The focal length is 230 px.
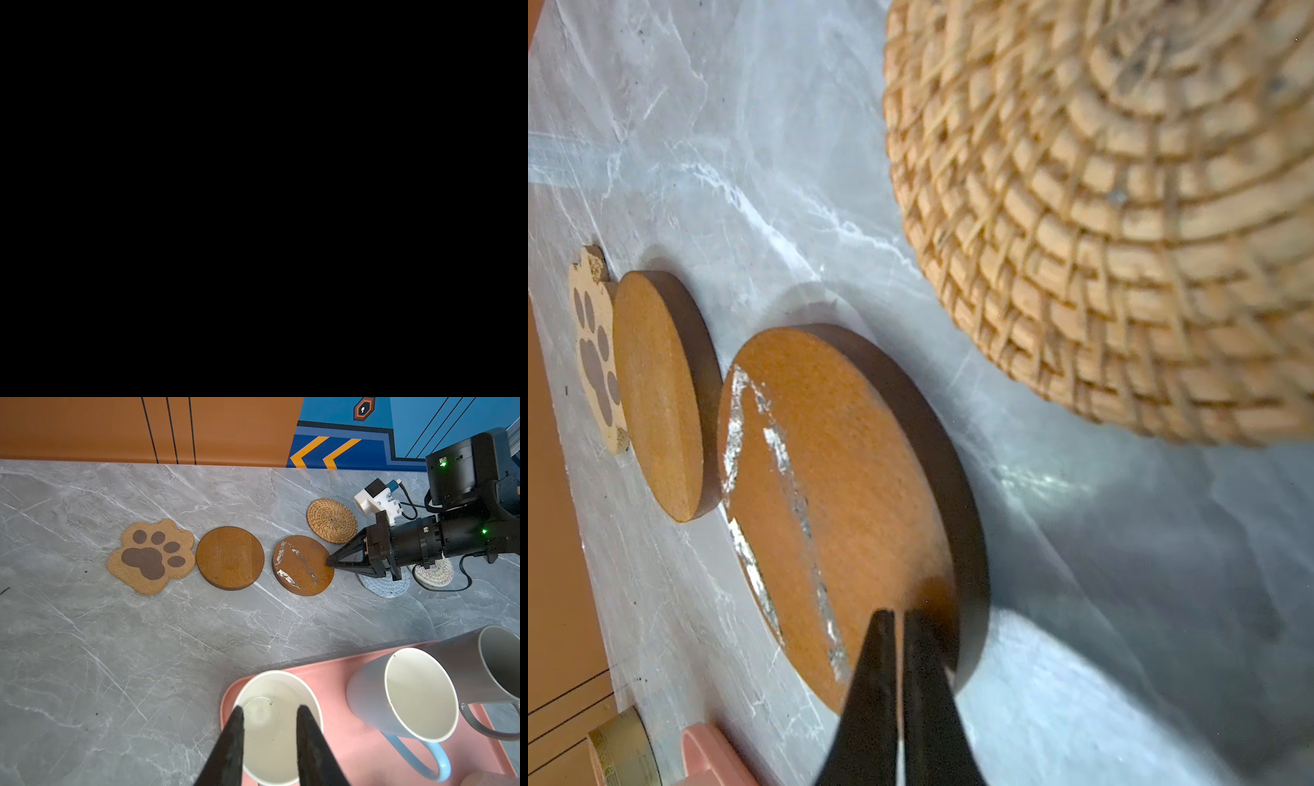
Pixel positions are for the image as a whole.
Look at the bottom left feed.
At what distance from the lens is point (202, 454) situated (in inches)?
18.66

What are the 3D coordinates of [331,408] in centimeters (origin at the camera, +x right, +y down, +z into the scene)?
(14.2, -33.7, 43.8)

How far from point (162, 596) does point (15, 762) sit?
209 mm

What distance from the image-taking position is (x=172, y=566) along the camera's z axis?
1.152 feet

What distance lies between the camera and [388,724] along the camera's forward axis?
0.233m

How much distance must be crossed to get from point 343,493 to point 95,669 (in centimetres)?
52.6

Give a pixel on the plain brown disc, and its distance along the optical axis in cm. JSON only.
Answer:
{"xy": [230, 558], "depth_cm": 36.7}

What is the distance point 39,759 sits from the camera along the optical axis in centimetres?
24.7

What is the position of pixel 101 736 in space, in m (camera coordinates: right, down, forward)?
(-0.174, 0.149, 0.262)

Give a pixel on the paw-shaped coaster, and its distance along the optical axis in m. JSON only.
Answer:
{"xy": [150, 557], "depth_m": 0.352}

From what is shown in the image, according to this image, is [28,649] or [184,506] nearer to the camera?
[28,649]

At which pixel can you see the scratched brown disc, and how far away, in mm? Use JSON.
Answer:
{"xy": [302, 565], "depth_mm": 383}

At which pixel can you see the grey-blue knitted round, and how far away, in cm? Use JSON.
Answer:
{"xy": [385, 590], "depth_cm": 39.8}

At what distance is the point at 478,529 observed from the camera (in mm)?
254

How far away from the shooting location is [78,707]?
270mm

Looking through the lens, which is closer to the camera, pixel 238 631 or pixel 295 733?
pixel 295 733

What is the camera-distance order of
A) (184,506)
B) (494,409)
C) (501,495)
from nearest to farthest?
(501,495), (184,506), (494,409)

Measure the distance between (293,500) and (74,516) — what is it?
1.226 feet

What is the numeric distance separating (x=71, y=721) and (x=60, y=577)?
177mm

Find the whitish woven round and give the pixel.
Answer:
(435, 572)

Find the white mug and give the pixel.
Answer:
(271, 744)

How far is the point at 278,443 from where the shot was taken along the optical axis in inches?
18.93

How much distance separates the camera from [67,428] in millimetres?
394
